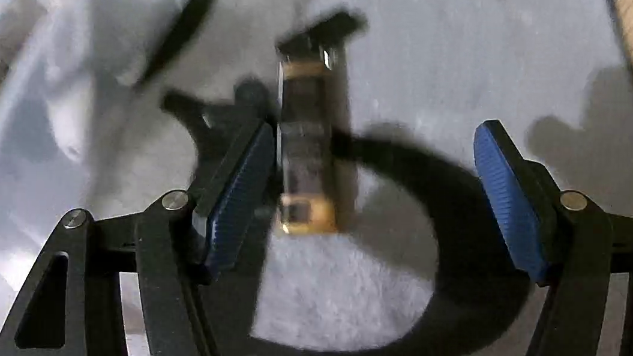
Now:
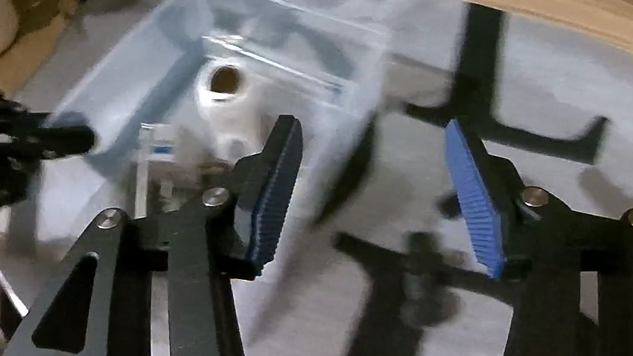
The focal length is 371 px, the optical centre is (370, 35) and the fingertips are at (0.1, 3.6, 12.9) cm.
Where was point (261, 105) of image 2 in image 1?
out of view
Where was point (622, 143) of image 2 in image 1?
out of view
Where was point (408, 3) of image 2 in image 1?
out of view
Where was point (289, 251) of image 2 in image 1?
[112, 120]
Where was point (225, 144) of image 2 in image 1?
[60, 4]
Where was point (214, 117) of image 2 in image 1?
out of view
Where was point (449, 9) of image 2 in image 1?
out of view
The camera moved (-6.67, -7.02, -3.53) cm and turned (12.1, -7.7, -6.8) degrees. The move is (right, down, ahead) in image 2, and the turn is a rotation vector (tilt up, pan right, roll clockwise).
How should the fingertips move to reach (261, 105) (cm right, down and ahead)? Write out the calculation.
Same point in image 1: out of view, so can't triangulate
Depth by eye ≈ 24.5 cm
Right of the camera ≈ -7.5 cm
Down from the camera ≈ 4.8 cm
Offset = (right, down, depth) - fingertips = (-7.5, 4.8, 24.5) - (0.1, 3.6, 12.9) = (-7.6, 1.2, 11.6) cm
Between the fingers? no
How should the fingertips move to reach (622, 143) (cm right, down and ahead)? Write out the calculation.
Same point in image 1: out of view, so can't triangulate
Depth by eye ≈ 25.4 cm
Right of the camera ≈ 21.6 cm
Down from the camera ≈ 9.2 cm
Offset = (right, down, depth) - fingertips = (21.6, 9.2, 25.4) - (0.1, 3.6, 12.9) = (21.5, 5.6, 12.5) cm
Between the fingers? no
